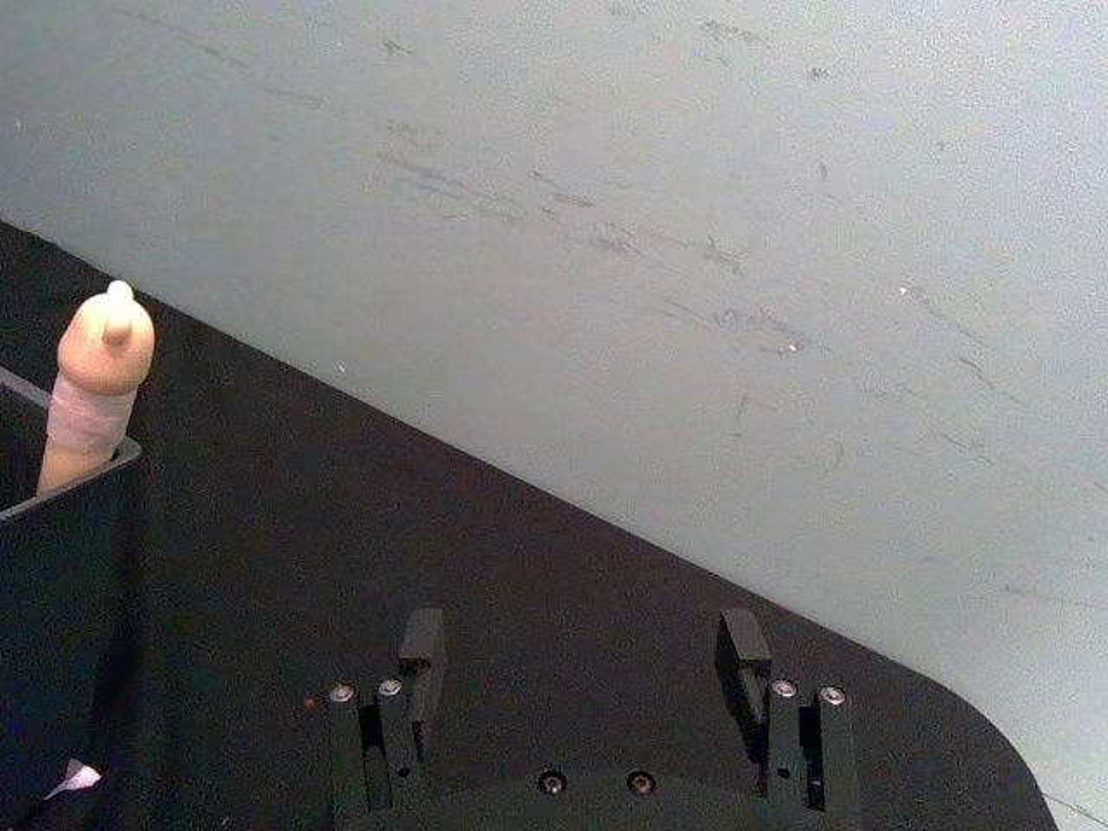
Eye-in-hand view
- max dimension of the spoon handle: 5 centimeters.
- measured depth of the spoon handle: 15 centimeters.
